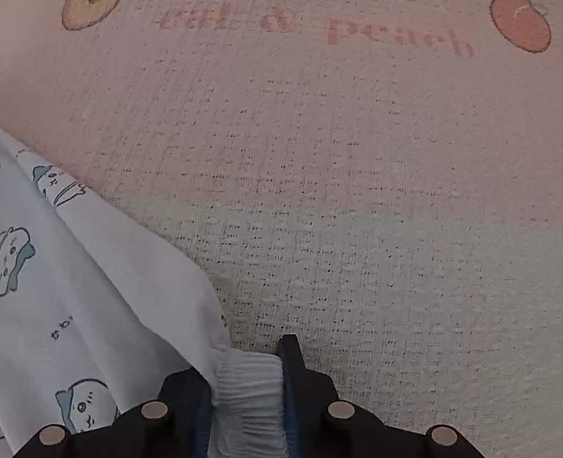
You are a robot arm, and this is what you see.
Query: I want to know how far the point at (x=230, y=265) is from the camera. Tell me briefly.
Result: Relative to the camera, the point at (x=230, y=265) sits at a depth of 0.128 m.
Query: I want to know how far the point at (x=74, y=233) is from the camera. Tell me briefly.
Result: Relative to the camera, the point at (x=74, y=233) sits at a depth of 0.116 m.
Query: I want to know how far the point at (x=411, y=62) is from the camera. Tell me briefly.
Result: Relative to the camera, the point at (x=411, y=62) sits at a depth of 0.166 m.
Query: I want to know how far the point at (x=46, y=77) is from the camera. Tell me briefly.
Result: Relative to the camera, the point at (x=46, y=77) sits at a depth of 0.172 m.
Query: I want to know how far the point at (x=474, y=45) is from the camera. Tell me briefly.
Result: Relative to the camera, the point at (x=474, y=45) sits at a depth of 0.174 m.
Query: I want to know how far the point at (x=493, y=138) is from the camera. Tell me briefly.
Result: Relative to the camera, the point at (x=493, y=138) sits at a depth of 0.149 m.
